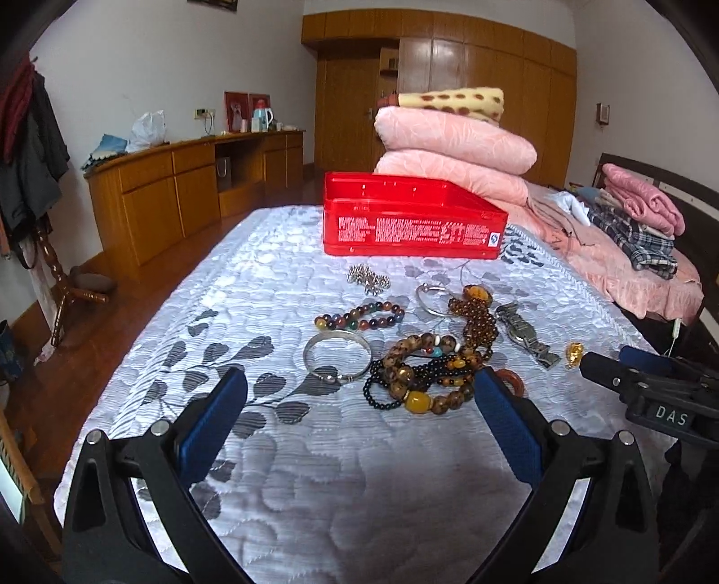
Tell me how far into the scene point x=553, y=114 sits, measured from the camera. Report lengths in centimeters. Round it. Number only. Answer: 226
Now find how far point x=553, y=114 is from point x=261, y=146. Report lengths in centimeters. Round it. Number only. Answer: 341
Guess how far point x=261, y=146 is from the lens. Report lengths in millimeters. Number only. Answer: 1994
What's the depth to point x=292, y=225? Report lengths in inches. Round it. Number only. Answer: 17
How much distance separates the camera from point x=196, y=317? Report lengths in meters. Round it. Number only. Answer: 0.22
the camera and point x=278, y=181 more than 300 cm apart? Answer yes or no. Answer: No
